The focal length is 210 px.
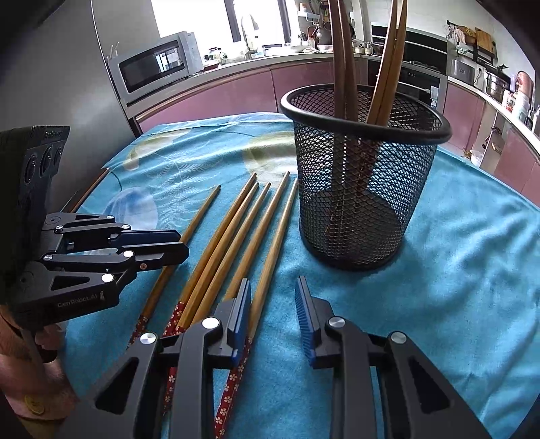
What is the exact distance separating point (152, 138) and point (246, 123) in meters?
0.246

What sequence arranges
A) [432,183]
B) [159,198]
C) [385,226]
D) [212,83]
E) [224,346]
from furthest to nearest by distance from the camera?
1. [212,83]
2. [159,198]
3. [432,183]
4. [385,226]
5. [224,346]

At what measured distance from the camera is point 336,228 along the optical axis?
112 millimetres

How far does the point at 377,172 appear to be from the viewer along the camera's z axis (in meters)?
0.076

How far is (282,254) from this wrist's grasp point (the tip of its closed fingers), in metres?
0.030

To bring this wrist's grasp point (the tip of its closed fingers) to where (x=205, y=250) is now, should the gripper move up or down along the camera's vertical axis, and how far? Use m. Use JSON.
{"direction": "up", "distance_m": 0.024}

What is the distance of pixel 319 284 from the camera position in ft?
0.422

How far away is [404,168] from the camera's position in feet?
0.243

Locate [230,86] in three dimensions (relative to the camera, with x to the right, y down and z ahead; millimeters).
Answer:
(-183, -657, 743)

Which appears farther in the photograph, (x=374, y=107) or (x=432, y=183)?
(x=432, y=183)

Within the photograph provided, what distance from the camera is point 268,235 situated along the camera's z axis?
0.530ft

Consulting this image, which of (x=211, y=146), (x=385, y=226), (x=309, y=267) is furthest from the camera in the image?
(x=211, y=146)

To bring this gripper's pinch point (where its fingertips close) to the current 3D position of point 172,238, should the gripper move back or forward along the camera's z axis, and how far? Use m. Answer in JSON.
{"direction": "forward", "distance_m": 0.032}

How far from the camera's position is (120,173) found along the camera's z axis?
301mm

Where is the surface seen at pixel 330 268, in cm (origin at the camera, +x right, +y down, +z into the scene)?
(4.0, 2.3, 13.4)

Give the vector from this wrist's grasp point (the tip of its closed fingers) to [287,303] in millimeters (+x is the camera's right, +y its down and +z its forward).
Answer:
(9, 7, -5)

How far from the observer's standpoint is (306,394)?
0.284ft

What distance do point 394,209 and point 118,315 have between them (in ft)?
0.694

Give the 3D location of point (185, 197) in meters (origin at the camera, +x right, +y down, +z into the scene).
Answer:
(-0.094, -0.040, 0.211)

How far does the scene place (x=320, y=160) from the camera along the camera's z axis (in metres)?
0.088

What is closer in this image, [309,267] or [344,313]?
[344,313]

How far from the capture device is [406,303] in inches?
4.23

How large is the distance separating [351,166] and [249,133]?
0.820 ft

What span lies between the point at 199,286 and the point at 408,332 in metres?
0.141

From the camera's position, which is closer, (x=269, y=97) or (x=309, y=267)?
(x=309, y=267)

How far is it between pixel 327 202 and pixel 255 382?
0.107 meters

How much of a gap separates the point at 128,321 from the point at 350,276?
0.171 meters
